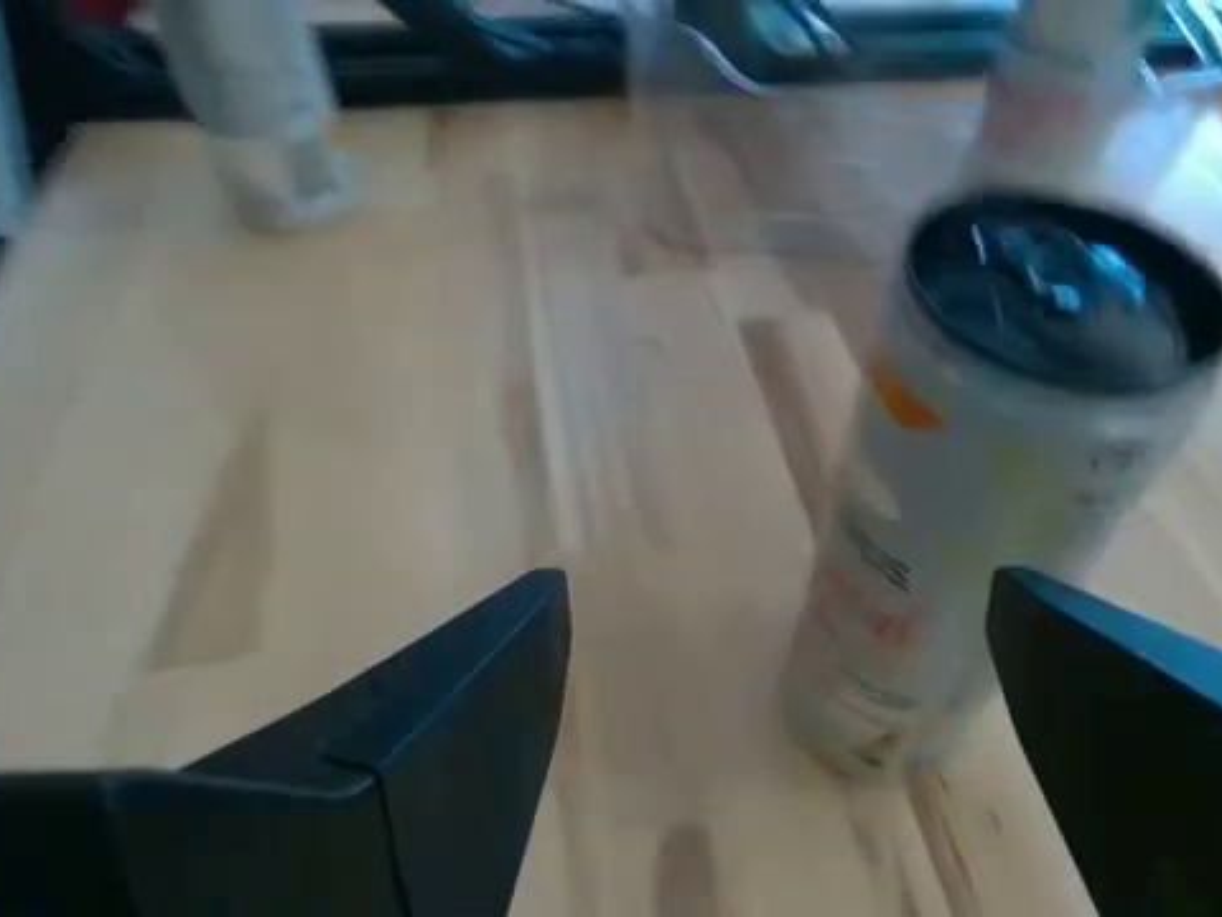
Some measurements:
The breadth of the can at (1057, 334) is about 5 centimetres.
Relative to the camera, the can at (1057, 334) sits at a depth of 13 centimetres.
